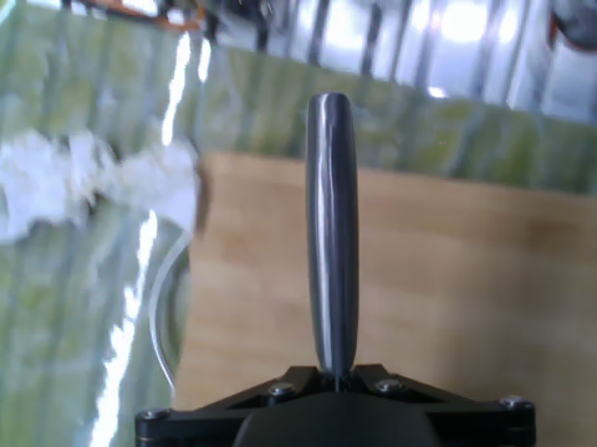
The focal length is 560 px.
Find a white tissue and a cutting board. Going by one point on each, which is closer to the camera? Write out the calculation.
White tissue: pixel (34, 184), depth ≈ 42.1 cm
Cutting board: pixel (525, 283), depth ≈ 37.0 cm
Compare the depths: 37.0 < 42.1
Answer: cutting board
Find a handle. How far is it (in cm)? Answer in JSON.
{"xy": [332, 200], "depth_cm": 15.2}
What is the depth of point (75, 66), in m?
0.430
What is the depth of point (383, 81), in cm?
39.6
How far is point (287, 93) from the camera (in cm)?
40.7
